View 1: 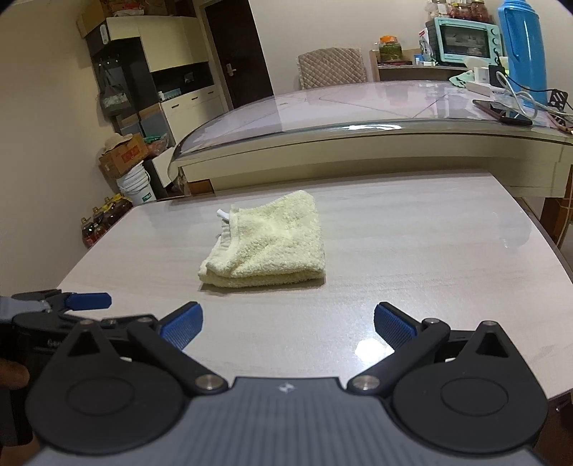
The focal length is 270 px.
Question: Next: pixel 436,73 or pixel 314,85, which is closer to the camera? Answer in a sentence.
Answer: Pixel 436,73 is the nearer one.

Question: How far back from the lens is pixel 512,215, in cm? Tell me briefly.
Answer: Approximately 26.2 cm.

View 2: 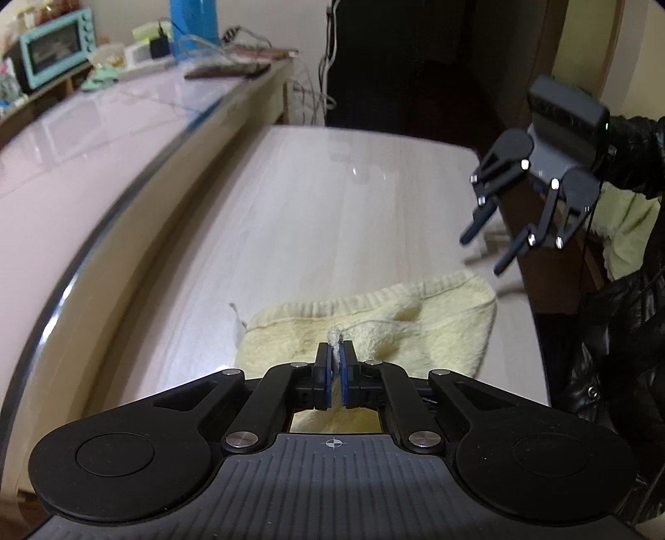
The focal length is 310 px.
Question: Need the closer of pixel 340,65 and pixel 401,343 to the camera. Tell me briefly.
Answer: Pixel 401,343, it seems.

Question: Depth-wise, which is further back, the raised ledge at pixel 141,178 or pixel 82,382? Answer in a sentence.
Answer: The raised ledge at pixel 141,178 is more distant.

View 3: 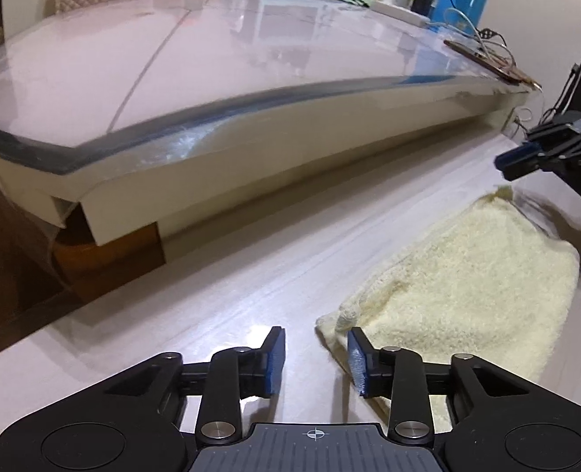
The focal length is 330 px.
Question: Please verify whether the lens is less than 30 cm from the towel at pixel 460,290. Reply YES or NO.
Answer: YES.

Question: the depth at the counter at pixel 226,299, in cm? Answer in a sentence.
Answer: That's 19.5 cm.

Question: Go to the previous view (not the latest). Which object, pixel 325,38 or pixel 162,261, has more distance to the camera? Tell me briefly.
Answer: Pixel 325,38, I'd say.

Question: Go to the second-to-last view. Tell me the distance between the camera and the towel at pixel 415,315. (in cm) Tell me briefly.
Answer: Roughly 26.0 cm from the viewpoint.

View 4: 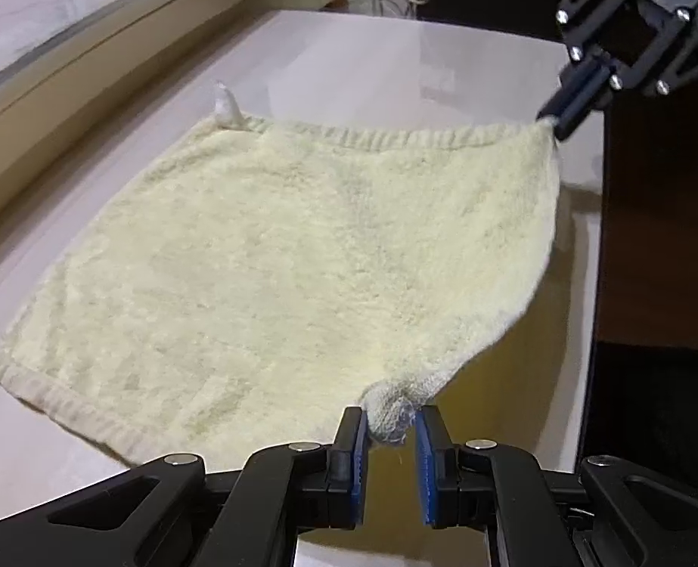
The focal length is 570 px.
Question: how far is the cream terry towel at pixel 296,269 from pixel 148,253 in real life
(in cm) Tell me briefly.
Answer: Close to 9.1 cm.

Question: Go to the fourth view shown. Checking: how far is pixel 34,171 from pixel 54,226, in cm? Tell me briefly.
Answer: Around 7.8 cm, point to point.

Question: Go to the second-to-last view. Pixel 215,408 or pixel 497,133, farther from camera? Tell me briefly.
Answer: Farther: pixel 497,133

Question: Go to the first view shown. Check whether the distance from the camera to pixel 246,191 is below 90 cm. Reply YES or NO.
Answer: YES.

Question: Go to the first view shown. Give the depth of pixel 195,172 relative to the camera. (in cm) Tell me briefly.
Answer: Maybe 51.4 cm.

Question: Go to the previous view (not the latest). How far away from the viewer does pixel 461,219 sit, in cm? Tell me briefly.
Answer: Estimated at 26.7 cm.

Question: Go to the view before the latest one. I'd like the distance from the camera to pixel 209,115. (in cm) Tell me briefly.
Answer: About 16.8 cm.

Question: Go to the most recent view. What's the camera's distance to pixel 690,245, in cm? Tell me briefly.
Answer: Looks like 125.3 cm.

